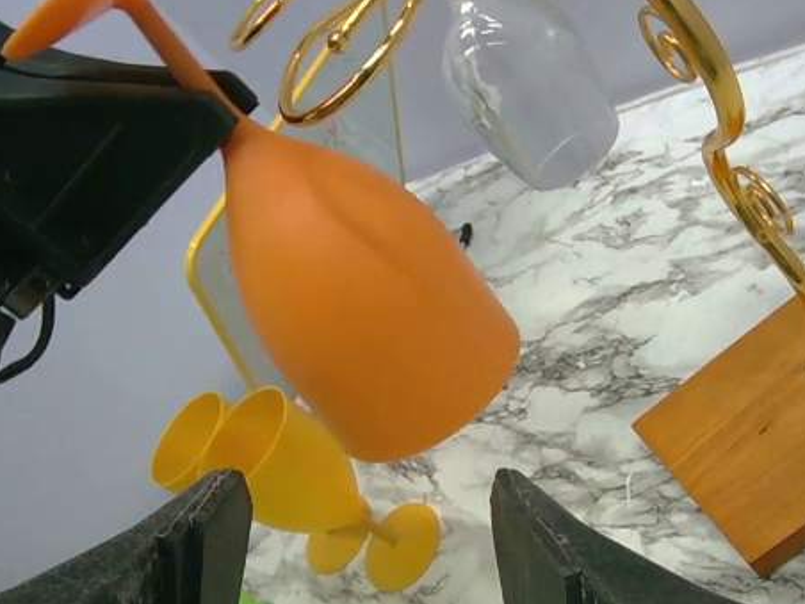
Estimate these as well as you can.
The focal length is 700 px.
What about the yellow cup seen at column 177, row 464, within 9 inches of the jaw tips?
no
